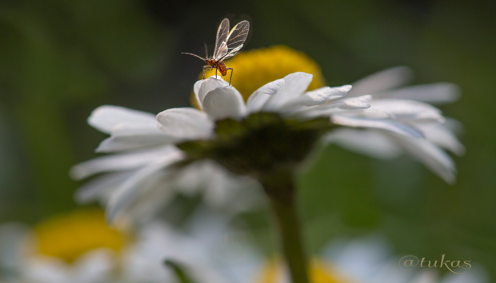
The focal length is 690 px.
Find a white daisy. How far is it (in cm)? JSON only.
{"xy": [256, 137], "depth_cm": 3.8}
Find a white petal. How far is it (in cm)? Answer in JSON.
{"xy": [121, 161], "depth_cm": 4.1}
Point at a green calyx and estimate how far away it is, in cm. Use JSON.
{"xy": [259, 144], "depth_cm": 3.8}
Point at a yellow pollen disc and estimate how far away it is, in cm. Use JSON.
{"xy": [266, 69], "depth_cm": 4.1}
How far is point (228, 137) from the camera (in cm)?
3.7
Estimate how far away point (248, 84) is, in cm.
4.1
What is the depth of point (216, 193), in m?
0.053
